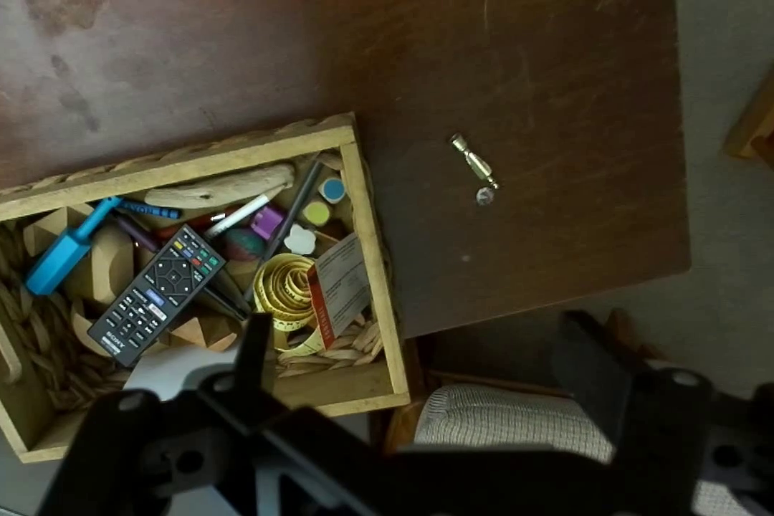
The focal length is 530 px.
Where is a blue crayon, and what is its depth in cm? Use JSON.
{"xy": [135, 206], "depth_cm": 45.0}
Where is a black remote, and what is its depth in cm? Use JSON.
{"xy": [186, 264], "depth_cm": 43.8}
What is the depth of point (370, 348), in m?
0.413
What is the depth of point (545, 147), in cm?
40.1
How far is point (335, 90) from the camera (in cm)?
39.8
